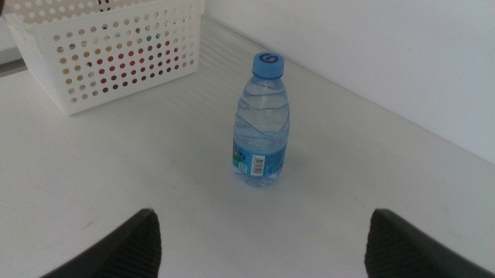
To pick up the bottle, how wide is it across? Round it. 6 cm
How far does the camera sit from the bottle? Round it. 37 cm
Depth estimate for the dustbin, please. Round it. 50 cm
